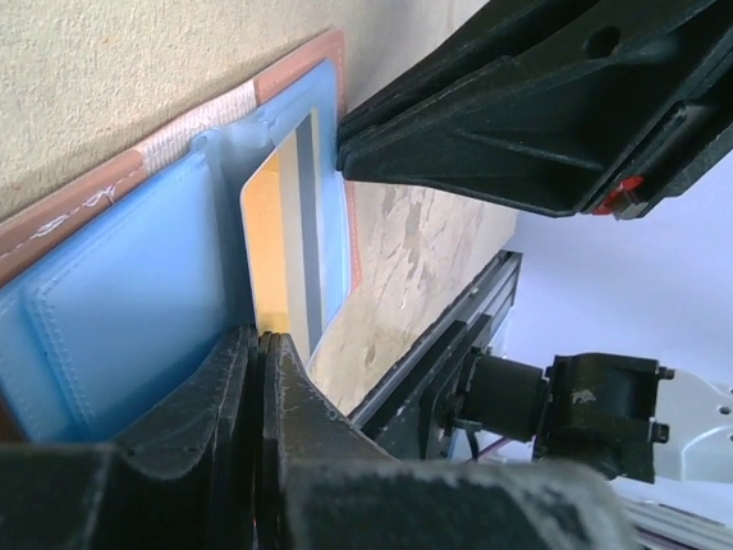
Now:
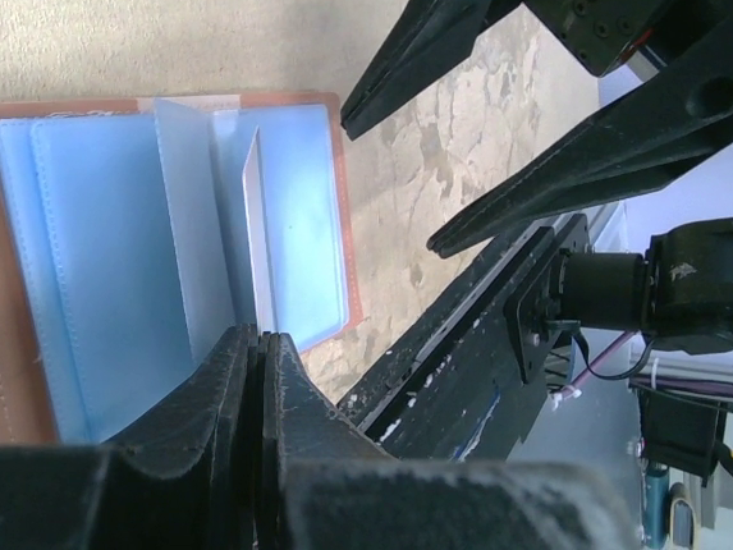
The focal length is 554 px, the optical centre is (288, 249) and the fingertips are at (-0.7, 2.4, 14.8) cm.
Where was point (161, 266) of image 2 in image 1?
[161, 311]
